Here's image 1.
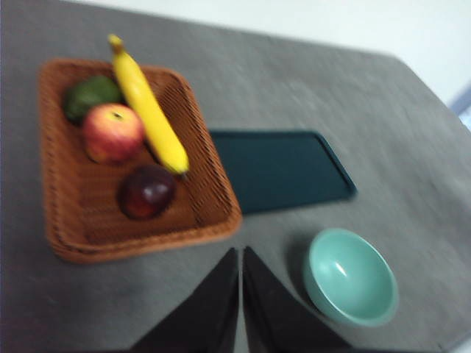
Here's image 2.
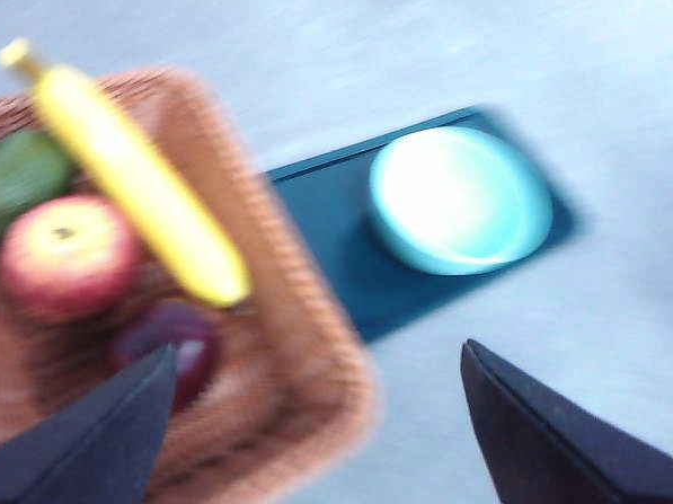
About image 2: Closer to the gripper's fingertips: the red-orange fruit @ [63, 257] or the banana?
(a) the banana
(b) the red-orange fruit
b

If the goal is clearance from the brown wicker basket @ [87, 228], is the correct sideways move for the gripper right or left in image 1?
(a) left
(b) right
b

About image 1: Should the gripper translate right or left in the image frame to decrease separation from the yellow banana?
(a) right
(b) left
b

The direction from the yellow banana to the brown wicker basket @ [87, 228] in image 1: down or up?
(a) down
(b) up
a

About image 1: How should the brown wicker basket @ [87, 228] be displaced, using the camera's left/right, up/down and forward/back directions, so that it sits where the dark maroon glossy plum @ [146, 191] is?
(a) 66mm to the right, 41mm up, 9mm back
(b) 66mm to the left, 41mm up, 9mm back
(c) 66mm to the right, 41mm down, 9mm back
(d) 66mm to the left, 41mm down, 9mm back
a

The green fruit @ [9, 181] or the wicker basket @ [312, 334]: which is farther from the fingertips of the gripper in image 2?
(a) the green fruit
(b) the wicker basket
a

